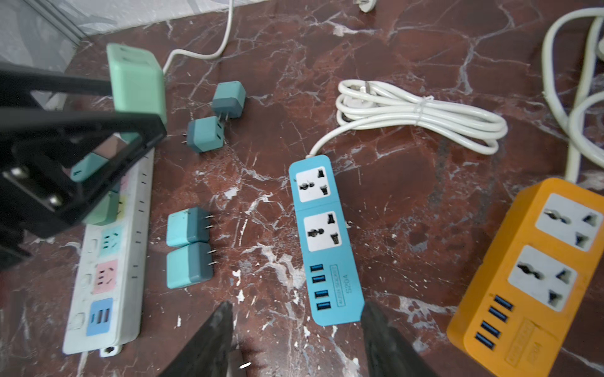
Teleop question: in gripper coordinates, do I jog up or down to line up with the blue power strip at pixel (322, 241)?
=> Down
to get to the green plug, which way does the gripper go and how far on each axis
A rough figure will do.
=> Left: 93 mm; up: 87 mm; forward: 73 mm
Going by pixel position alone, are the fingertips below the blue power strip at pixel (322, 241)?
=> Yes
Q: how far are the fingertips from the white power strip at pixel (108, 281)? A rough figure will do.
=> 291 mm
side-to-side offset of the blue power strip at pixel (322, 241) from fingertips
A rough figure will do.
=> Right: 27 mm
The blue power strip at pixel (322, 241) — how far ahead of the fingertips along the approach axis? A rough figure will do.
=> 109 mm
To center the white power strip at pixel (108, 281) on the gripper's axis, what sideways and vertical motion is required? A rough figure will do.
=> Left: 233 mm; down: 124 mm
